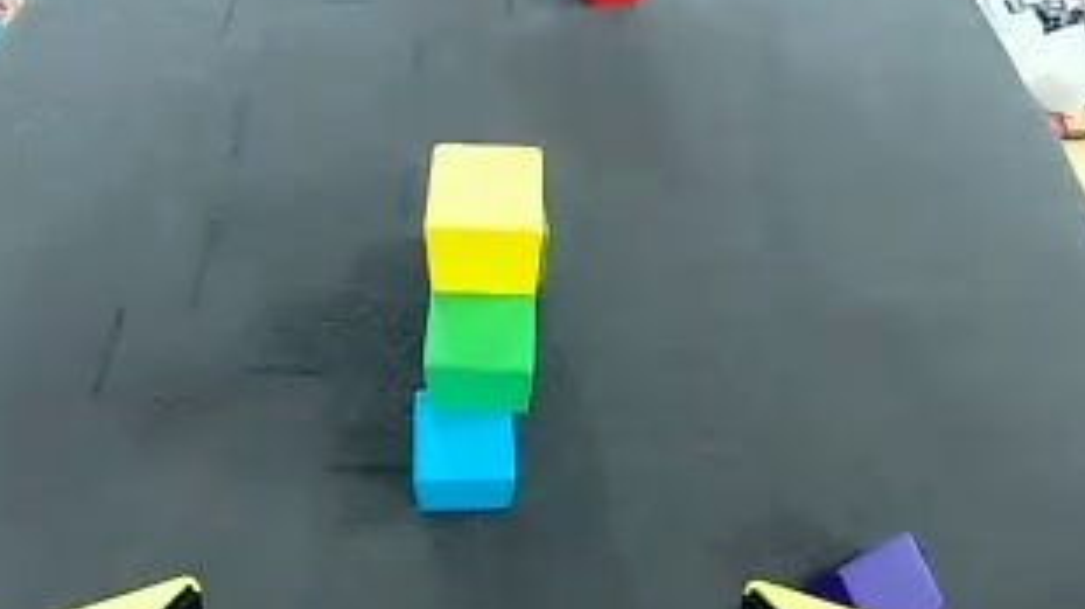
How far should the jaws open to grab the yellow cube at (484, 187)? 3.1 centimeters
